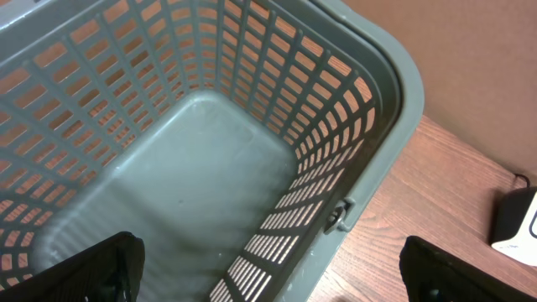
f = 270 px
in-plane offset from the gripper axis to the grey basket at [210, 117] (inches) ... 4 to the left / 3 down
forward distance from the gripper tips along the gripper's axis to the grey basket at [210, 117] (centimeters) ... 37
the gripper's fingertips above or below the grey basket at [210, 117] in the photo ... below
